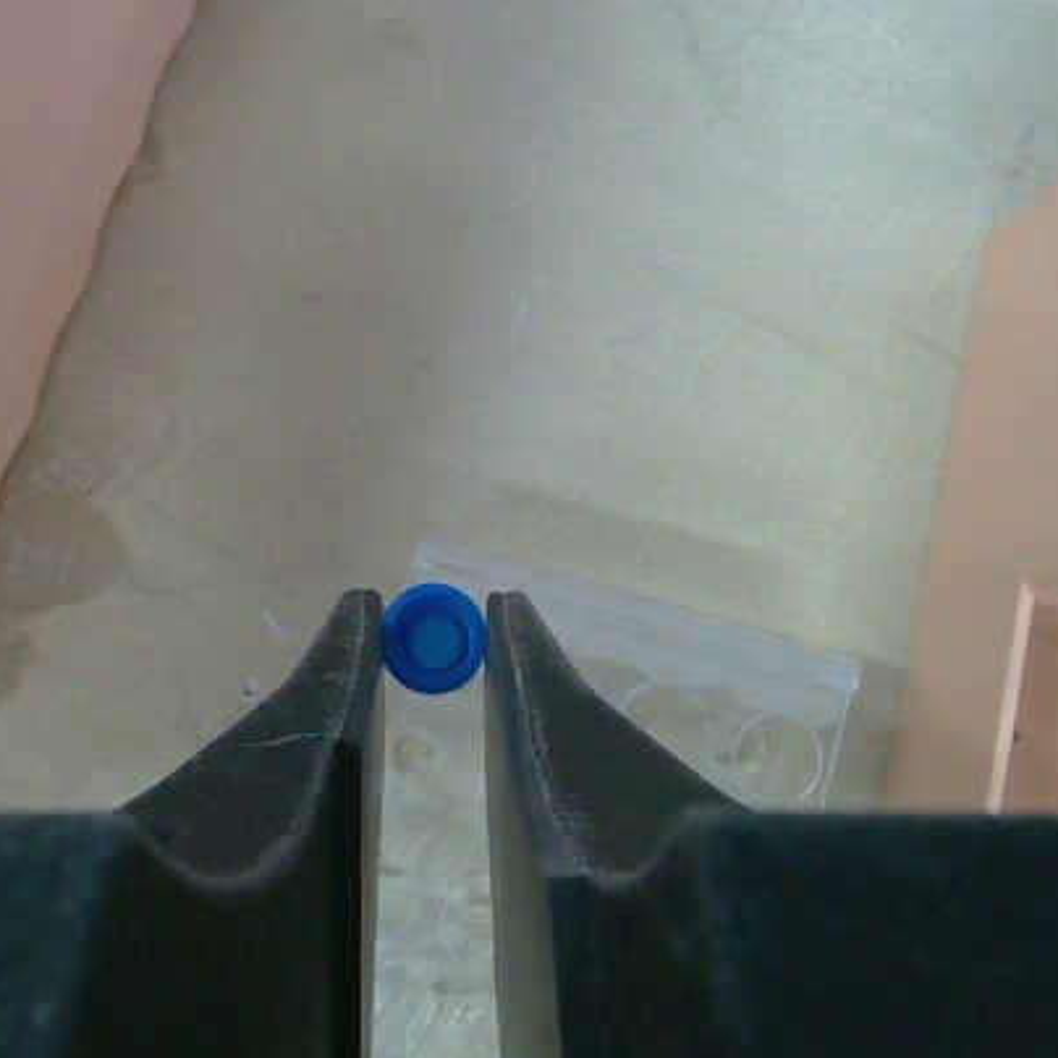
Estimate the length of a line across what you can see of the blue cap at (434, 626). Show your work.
Actual size ≈ 1.3 cm
Endpoints: (434, 582), (434, 692)
Apparent size = 692 - 582 = 110 px
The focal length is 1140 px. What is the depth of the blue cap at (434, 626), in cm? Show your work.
Distance = focal length · actual size / apparent size = 1140 · 1.3 / 110 = 13.5 cm
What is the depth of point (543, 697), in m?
0.105
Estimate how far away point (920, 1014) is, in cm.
3.1
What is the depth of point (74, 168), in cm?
19.7
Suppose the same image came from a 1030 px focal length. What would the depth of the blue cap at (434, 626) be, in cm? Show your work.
Distance = focal length · actual size / apparent size = 1030 · 1.3 / 110 = 12.2 cm
